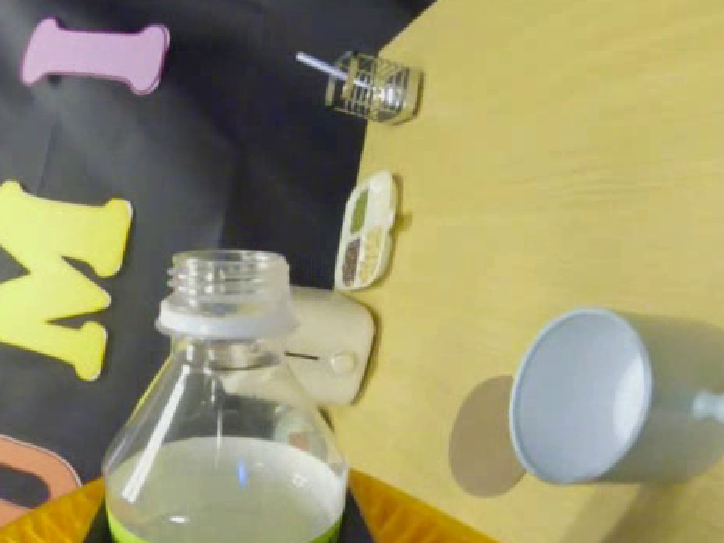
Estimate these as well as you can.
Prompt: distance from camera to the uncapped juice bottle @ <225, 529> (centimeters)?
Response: The distance between the lens and the uncapped juice bottle @ <225, 529> is 8.8cm.

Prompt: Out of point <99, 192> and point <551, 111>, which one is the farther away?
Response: When point <99, 192> and point <551, 111> are compared by camera distance, the farther is point <99, 192>.

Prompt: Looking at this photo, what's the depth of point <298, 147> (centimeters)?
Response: Looking through the camera, point <298, 147> is about 80.9cm away.

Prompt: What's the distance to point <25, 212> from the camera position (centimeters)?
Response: Point <25, 212> lies at roughly 70.0cm from the camera.

